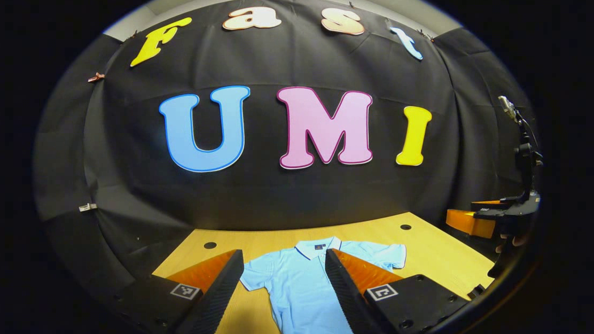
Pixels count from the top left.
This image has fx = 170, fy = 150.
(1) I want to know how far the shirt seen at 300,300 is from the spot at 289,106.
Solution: 0.628 metres
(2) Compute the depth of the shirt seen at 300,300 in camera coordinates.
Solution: 0.301 metres
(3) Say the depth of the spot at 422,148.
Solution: 0.614 metres
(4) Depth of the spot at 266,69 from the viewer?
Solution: 0.461 metres
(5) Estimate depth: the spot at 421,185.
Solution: 0.672 metres
